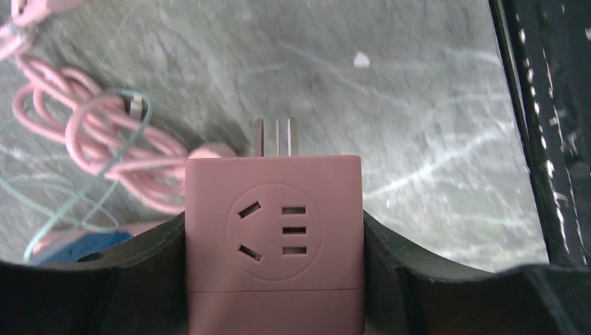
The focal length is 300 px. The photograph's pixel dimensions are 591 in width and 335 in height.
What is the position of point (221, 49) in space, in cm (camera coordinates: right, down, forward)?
(-5.2, -8.4, 21.2)

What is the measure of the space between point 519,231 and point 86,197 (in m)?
0.39

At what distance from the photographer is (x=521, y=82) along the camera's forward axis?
172mm

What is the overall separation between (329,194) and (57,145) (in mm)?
317

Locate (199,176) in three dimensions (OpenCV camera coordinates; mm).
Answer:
(-32, 3, 100)

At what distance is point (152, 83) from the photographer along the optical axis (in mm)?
238

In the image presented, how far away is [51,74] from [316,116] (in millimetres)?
215

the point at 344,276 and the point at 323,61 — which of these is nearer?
the point at 344,276

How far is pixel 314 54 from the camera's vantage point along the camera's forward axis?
197mm

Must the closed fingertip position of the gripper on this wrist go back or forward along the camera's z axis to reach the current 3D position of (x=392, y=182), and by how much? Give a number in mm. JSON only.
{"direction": "forward", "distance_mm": 68}

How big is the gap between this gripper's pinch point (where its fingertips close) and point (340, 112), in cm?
8.9

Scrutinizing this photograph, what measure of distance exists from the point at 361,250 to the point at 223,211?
4.8cm

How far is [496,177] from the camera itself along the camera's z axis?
0.20 meters

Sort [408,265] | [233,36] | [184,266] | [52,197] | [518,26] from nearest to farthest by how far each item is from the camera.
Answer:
[408,265] < [184,266] < [518,26] < [233,36] < [52,197]

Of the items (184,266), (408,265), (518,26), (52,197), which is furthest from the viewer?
(52,197)

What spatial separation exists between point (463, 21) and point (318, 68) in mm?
87

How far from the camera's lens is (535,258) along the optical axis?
211 millimetres

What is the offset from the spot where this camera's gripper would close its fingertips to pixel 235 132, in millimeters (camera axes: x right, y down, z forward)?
(-40, -46, 87)

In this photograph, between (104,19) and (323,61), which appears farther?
(104,19)

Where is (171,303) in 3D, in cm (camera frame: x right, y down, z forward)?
(-3.7, 4.0, 8.8)

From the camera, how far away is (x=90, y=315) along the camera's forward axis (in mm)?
57

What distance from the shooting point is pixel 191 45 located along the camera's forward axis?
0.22 meters

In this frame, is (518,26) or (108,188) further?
(108,188)

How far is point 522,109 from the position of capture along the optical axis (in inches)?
6.97

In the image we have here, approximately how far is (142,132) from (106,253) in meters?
0.19

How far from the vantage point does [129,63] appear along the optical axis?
0.24 meters

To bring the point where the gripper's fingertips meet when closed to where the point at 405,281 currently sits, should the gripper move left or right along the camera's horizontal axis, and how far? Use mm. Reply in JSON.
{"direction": "right", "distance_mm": 30}
